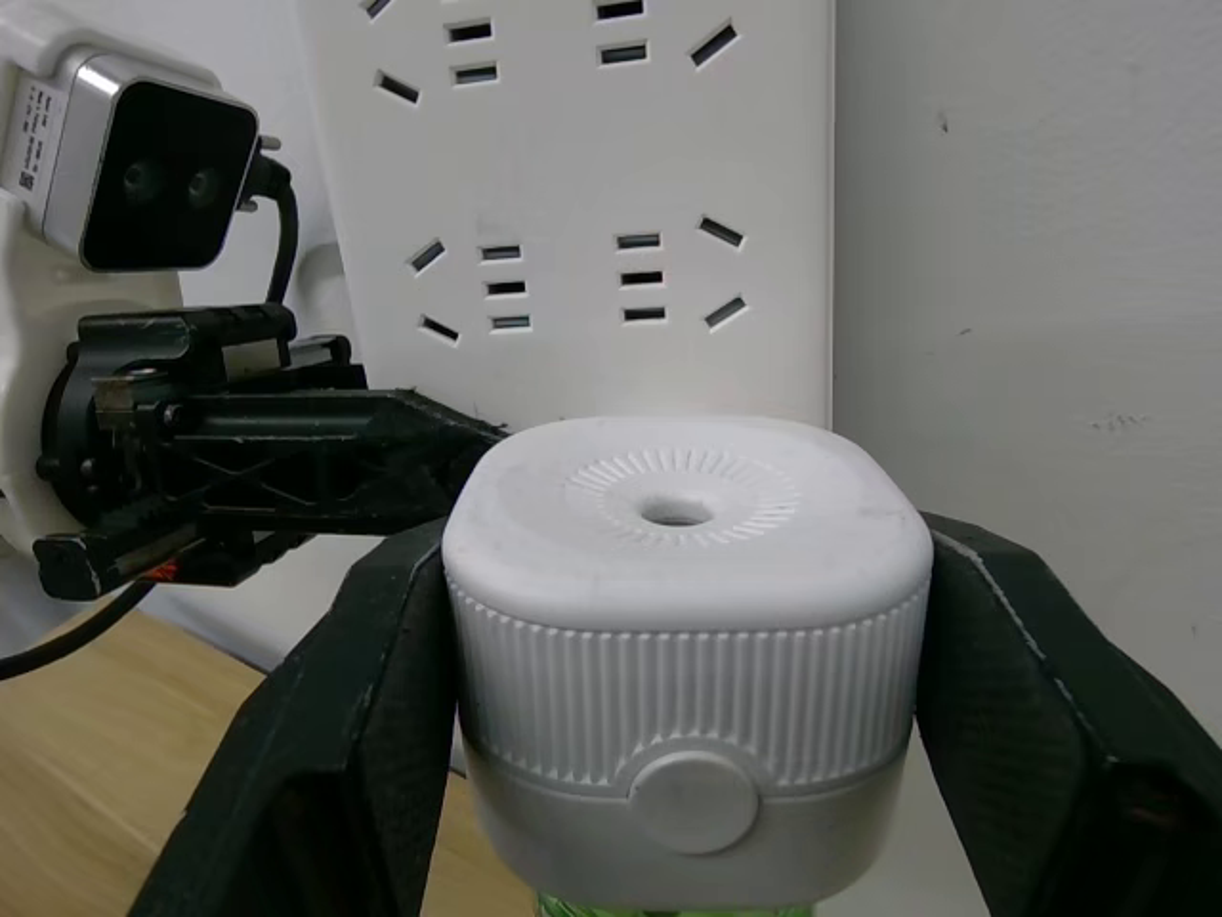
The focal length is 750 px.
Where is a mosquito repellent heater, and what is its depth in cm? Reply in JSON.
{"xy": [688, 633], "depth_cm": 7.0}
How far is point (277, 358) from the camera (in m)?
0.16
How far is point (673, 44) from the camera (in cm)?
10.4
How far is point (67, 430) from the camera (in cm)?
14.1
